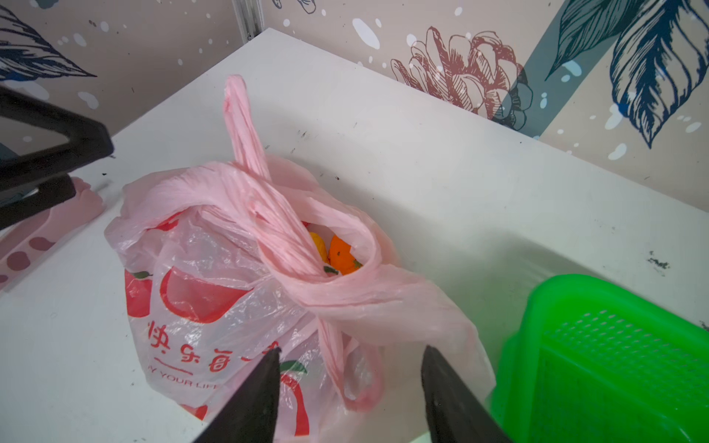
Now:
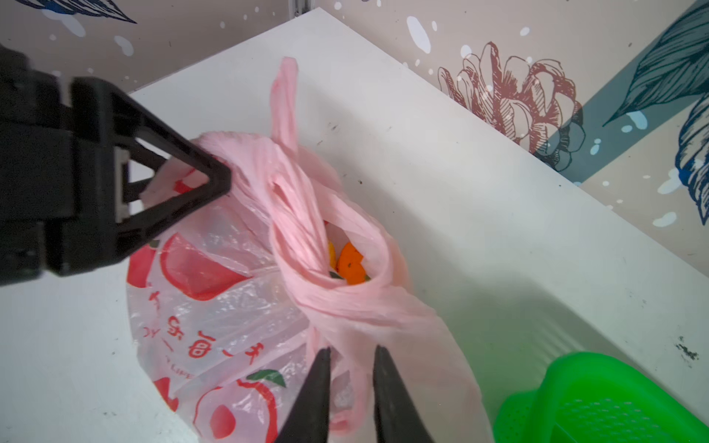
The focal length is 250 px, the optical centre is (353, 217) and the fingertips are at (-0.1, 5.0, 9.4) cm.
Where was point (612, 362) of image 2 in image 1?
[582, 279]
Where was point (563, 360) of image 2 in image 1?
[540, 287]
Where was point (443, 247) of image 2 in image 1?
[423, 220]
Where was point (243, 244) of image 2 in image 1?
[236, 261]
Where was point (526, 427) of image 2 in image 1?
[515, 350]
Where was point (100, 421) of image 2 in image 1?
out of view
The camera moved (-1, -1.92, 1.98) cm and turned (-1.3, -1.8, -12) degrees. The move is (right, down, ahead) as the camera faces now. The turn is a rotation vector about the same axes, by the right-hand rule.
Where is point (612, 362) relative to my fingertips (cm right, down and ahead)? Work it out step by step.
Same point in image 1: (582, 279)
Lens distortion: small, but non-square pixels can throw off triangulation
Estimated depth ≈ 19.6 cm
Right of the camera ≈ 20.5 cm
Down from the camera ≈ 10.7 cm
From the fingertips = (right, down, depth) - fingertips = (20.5, 10.7, 19.6) - (-0.1, 5.0, 9.4) = (20.6, 5.7, 10.2) cm
Between the fingers? no
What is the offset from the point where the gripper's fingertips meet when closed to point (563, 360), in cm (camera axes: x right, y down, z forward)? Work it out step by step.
Same point in image 1: (540, 287)
Lens distortion: small, but non-square pixels can throw off triangulation
Estimated depth ≈ 19.4 cm
Right of the camera ≈ 16.5 cm
Down from the camera ≈ 10.5 cm
From the fingertips = (right, down, depth) - fingertips = (16.5, 10.5, 19.4) - (-0.1, 5.0, 9.4) = (16.6, 5.5, 10.0) cm
Between the fingers? no
